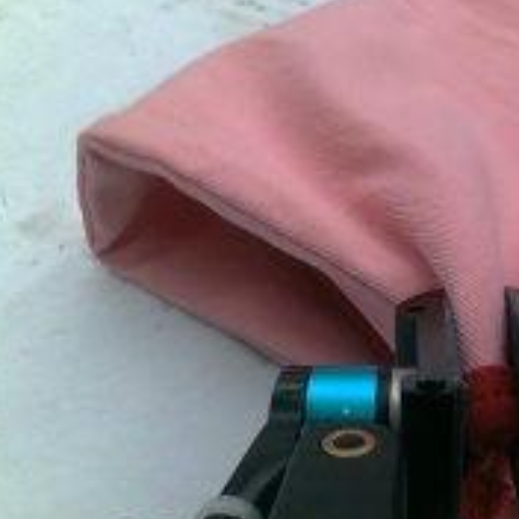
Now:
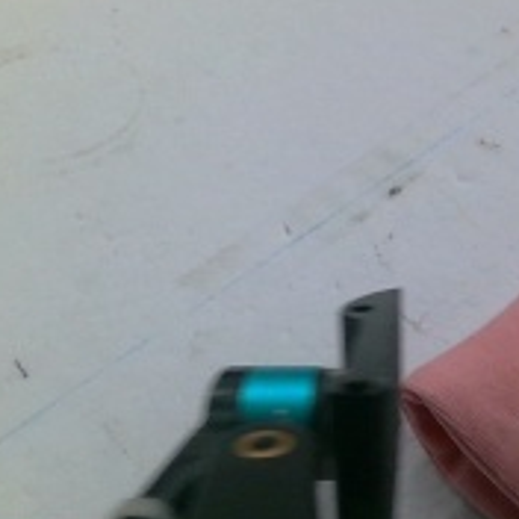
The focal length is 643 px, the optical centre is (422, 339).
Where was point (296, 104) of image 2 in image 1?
out of view
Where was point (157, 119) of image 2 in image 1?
out of view
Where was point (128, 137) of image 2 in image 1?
out of view
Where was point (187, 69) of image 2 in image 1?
out of view
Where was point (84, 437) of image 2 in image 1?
out of view
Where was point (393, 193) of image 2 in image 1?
out of view
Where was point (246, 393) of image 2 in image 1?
on the gripper
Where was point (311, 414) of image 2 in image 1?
on the gripper
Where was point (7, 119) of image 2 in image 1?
out of view
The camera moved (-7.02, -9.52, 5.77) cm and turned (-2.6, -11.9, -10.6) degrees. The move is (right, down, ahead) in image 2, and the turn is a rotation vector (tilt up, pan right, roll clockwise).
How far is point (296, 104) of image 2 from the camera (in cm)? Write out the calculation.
Match in image 1: out of view, so can't triangulate
Depth by eye ≈ 18.7 cm
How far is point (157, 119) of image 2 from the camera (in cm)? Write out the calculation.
Match in image 1: out of view, so can't triangulate
Depth by eye ≈ 18.0 cm
